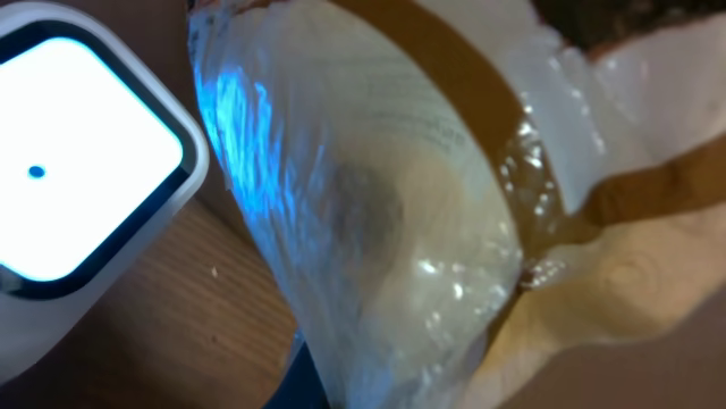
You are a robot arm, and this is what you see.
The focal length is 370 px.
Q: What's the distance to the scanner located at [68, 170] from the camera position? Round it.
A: Around 13cm
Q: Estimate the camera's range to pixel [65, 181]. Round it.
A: Around 13cm
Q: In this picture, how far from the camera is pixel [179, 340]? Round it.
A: Around 22cm
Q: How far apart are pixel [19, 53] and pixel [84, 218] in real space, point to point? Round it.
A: Around 6cm
